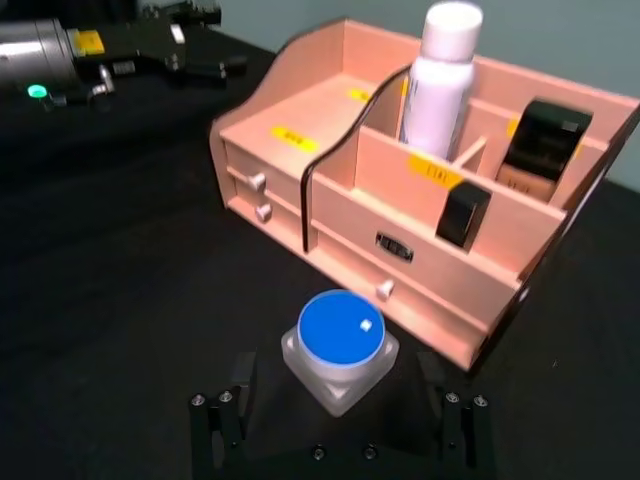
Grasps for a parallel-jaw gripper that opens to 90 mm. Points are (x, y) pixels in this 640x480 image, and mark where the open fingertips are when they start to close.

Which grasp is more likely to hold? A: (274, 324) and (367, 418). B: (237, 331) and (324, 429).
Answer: A

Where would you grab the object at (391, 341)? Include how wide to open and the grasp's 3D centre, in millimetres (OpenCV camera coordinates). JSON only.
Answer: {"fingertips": [[295, 404], [383, 312]], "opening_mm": 89, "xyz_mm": [17, 76, 261]}

